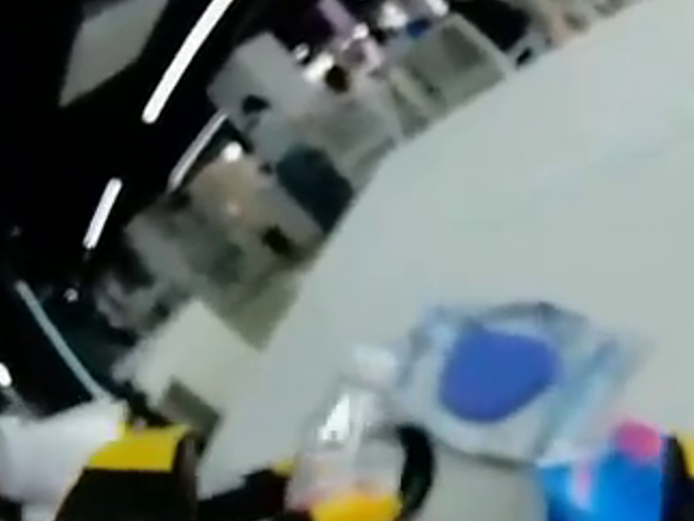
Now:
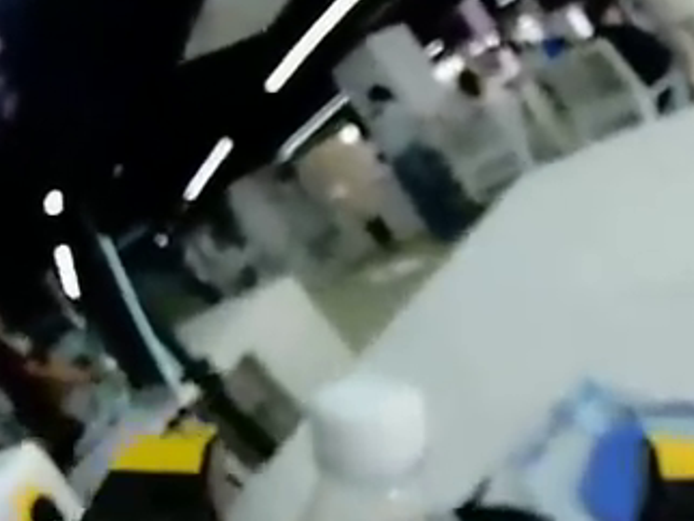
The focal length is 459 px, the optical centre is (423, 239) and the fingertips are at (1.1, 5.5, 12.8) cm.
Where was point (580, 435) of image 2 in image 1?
[437, 353]
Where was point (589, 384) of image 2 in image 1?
[440, 307]
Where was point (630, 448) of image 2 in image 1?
[477, 354]
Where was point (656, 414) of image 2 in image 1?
[495, 318]
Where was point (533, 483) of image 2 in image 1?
[405, 400]
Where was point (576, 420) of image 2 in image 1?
[433, 342]
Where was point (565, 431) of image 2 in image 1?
[426, 353]
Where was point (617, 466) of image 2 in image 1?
[467, 366]
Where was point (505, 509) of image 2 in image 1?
[385, 426]
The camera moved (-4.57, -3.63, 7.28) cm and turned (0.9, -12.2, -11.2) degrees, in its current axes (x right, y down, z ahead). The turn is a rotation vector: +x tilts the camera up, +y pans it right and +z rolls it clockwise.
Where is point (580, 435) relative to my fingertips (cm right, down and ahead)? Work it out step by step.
In image 1: (437, 353)
Lens distortion: too large to triangulate
Depth by eye ≈ 31.2 cm
Right of the camera ≈ 12.0 cm
Down from the camera ≈ 15.0 cm
From the fingertips = (right, down, depth) − fingertips = (12.0, 15.0, 31.2) − (1.1, 5.5, 12.8) = (10.9, 9.5, 18.4) cm
Is that point where the fingertips would close? no
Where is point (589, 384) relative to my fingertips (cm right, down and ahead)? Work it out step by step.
In image 1: (440, 307)
Lens distortion: too large to triangulate
Depth by eye ≈ 33.6 cm
Right of the camera ≈ 13.2 cm
Down from the camera ≈ 11.5 cm
From the fingertips = (right, down, depth) − fingertips = (13.2, 11.5, 33.6) − (1.1, 5.5, 12.8) = (12.1, 6.0, 20.8) cm
Is that point where the fingertips would close? no
